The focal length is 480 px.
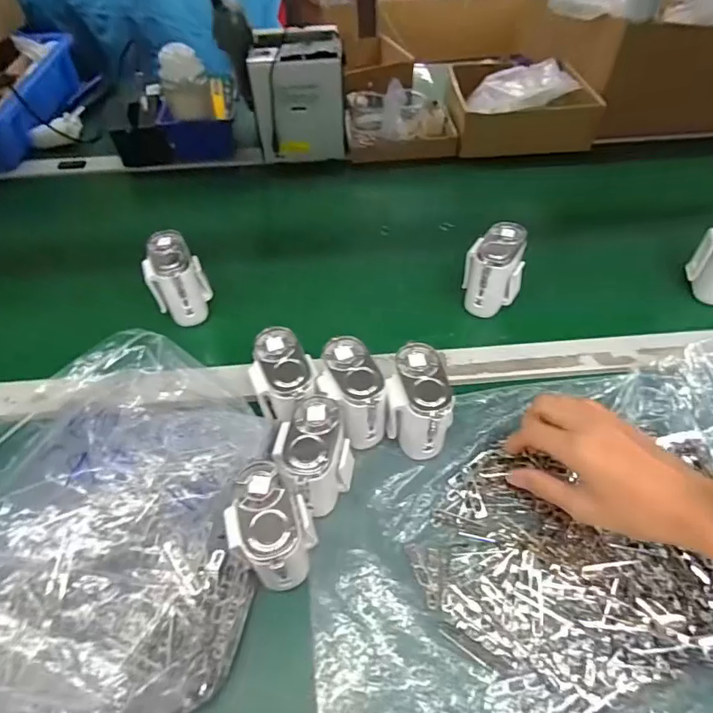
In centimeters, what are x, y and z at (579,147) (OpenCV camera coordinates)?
(35.2, -33.0, 75.9)

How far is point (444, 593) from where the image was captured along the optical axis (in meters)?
0.356

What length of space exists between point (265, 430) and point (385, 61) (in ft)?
2.805

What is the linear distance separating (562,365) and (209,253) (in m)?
0.640

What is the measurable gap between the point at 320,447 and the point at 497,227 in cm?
31.0

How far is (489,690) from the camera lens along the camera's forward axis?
318 millimetres

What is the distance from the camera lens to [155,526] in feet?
1.190

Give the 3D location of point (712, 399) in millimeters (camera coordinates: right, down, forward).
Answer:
(309, 38, 418)

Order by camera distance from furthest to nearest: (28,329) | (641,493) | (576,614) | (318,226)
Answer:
(28,329) → (318,226) → (576,614) → (641,493)

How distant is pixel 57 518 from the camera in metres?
0.349

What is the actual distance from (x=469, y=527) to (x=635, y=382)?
20.5 cm

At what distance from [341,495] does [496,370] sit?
0.203 m

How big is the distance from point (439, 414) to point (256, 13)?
45.00 inches

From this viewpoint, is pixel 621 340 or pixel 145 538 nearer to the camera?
pixel 145 538

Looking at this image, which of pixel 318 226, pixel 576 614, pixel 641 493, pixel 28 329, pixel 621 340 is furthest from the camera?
pixel 28 329

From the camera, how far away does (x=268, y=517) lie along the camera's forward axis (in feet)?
1.023

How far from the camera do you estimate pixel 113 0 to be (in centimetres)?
104.7

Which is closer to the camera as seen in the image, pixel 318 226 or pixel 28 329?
pixel 318 226

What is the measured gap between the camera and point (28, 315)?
100.9 cm

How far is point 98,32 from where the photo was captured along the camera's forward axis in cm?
107.4

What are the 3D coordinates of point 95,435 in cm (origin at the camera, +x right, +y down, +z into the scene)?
(-20.7, 6.3, 38.2)

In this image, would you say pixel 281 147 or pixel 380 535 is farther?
pixel 281 147

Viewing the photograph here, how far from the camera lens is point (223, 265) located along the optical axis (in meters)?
0.888
